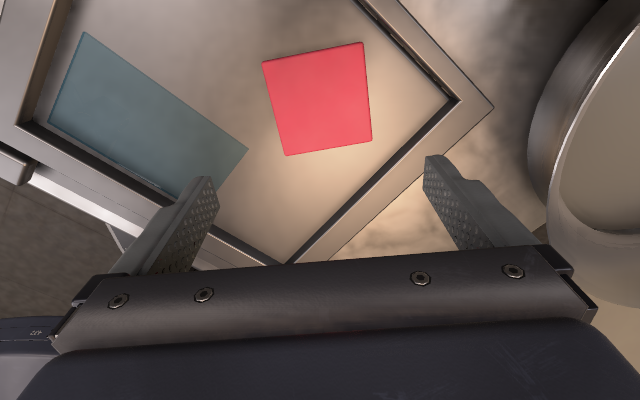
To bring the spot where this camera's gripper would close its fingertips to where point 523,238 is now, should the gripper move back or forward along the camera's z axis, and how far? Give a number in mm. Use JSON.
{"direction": "back", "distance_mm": 68}

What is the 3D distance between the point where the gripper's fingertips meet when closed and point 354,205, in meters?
0.207

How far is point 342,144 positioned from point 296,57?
9.9cm

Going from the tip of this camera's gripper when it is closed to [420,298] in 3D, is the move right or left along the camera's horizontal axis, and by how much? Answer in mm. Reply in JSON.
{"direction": "right", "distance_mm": 22}

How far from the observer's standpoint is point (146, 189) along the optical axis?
1.196ft

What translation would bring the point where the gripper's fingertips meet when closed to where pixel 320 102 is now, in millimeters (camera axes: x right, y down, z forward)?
(1, -90, 150)

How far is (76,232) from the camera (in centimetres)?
146.6

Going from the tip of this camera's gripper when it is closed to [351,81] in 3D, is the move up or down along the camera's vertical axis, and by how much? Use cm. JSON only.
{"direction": "up", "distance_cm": 10.8}

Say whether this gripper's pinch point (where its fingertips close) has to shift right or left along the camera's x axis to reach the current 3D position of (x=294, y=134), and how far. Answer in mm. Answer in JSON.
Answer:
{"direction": "left", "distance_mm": 27}

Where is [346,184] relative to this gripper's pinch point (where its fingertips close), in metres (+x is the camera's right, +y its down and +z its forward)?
(0.033, -0.009, 0.209)

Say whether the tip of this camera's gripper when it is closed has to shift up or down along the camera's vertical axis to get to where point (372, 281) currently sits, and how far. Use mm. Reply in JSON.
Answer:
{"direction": "down", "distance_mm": 28}

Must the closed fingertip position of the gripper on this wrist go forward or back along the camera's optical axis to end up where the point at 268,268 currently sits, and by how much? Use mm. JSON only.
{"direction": "back", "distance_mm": 86}

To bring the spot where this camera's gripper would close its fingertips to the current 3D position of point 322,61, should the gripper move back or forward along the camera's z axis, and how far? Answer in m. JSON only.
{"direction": "forward", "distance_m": 0.130}

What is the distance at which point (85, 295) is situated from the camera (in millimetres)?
89

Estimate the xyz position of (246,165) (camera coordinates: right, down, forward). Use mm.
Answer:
(-86, -40, 357)

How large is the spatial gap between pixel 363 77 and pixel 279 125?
3.87 inches

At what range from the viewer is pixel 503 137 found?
14.22 inches

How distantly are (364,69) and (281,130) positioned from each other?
0.104m

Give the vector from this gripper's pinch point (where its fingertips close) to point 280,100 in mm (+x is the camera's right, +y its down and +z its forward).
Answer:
(-39, -92, 148)

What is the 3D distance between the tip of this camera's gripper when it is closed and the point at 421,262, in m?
0.096
